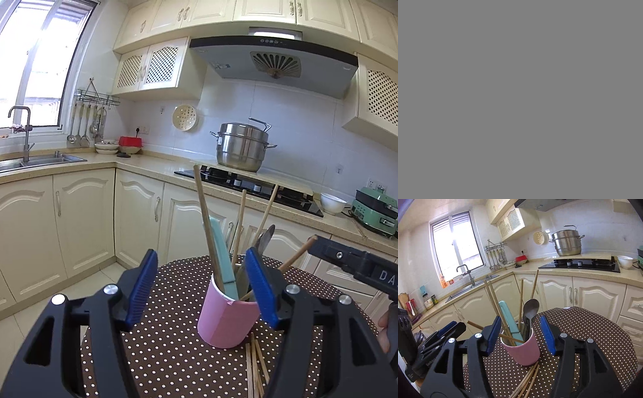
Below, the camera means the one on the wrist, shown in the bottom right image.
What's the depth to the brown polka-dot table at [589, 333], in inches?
7.9 in or so.
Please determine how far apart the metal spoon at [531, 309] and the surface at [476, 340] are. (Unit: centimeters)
Around 12.6 cm.
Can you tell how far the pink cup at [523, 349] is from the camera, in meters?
The camera is 0.155 m from the pink cup at [523, 349].
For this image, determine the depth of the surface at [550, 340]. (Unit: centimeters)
7.6 cm.
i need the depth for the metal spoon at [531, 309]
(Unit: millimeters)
I'd estimate 178 mm.
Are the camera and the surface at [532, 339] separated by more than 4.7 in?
Yes.
